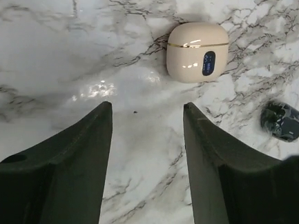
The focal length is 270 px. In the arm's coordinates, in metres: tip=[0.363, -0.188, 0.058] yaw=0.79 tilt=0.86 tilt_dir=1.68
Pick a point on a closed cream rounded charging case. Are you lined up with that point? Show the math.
Closed cream rounded charging case: at (197, 52)
Going straight down, the gripper lands at: (111, 88)
Gap right in the image ≈ 0.055 m
Gap up in the image ≈ 0.023 m
Image right, in the arm's axes = (cos(yaw), sin(yaw)) = (cos(0.79), sin(0.79)) = (0.704, 0.710)
Image up, in the arm's axes = (-sin(yaw), cos(yaw)) = (-0.710, 0.704)
Move = gap right · image right + gap up · image up = 0.055 · (0.704, 0.710) + 0.023 · (-0.710, 0.704) = (0.022, 0.055) m
New position = tip + move = (0.363, -0.188) + (0.022, 0.055) = (0.385, -0.133) m
Length of the move = √(0.022² + 0.055²) = 0.059 m
Lined up (within 0.02 m)? 0.059 ≥ 0.02, so no
